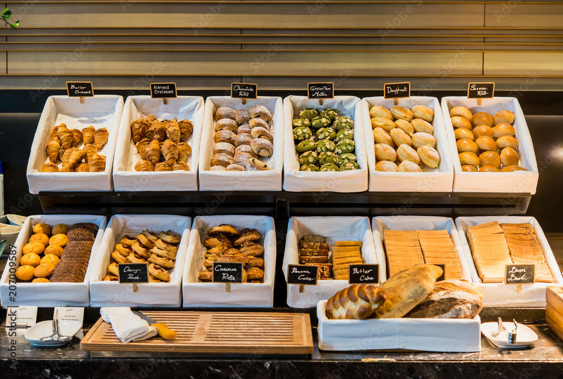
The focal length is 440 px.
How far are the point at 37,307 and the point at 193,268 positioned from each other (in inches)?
40.0

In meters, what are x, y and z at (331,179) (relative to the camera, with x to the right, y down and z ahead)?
(0.34, -0.07, 2.94)

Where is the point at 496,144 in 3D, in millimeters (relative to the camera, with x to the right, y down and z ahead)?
(1597, -333, 3246)

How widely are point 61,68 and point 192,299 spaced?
2.59m

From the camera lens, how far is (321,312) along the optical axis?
2559mm

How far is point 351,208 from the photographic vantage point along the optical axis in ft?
11.1

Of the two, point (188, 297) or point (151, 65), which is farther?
point (151, 65)

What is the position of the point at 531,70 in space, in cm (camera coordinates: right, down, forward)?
(221, -105, 385)

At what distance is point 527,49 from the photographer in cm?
385

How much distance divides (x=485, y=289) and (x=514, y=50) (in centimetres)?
229

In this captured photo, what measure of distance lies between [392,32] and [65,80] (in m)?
2.99

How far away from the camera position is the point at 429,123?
3352 millimetres

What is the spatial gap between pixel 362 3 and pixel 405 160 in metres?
1.63

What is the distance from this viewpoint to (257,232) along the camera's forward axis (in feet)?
10.4

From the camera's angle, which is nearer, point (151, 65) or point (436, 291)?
point (436, 291)

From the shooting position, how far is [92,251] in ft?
9.80

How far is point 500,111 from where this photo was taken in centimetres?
338

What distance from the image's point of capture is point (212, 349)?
7.98 feet

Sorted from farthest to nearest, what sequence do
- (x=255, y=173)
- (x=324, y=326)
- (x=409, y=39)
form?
(x=409, y=39)
(x=255, y=173)
(x=324, y=326)

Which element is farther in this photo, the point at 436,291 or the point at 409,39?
the point at 409,39

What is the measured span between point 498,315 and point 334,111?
6.06ft

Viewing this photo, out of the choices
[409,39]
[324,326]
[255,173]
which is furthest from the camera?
[409,39]

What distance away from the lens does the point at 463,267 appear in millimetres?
2883
